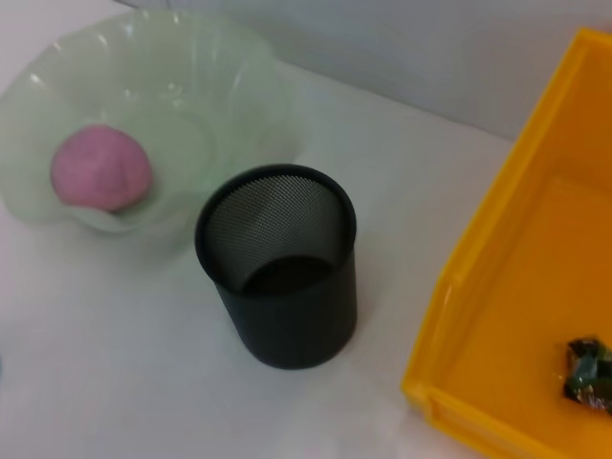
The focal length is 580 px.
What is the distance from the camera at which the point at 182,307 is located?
386 millimetres

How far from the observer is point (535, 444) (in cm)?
26.2

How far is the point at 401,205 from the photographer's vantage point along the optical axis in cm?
41.5

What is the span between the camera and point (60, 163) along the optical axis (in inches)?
15.38

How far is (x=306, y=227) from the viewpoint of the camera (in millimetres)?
347

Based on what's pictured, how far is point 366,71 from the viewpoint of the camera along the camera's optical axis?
45.9 centimetres

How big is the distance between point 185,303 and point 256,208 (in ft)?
0.33

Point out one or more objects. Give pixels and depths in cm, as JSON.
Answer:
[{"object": "pink peach", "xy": [100, 167], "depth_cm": 39.0}, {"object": "black pen holder", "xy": [282, 269], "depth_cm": 38.7}, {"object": "yellow trash can", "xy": [497, 316], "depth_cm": 35.8}, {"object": "pale green fruit plate", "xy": [221, 86], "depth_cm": 47.4}]

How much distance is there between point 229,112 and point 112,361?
214 millimetres

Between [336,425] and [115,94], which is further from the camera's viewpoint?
[115,94]

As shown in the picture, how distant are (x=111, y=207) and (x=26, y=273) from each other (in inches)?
3.17

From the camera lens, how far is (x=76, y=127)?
47.0 centimetres

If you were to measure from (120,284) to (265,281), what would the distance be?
0.10 m

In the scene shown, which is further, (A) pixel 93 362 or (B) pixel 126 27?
(B) pixel 126 27

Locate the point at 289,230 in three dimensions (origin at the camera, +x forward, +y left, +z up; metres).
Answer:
(0.356, 0.014, 0.000)

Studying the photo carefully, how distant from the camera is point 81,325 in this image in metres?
0.39

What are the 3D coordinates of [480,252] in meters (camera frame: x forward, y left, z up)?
(0.270, -0.078, -0.010)
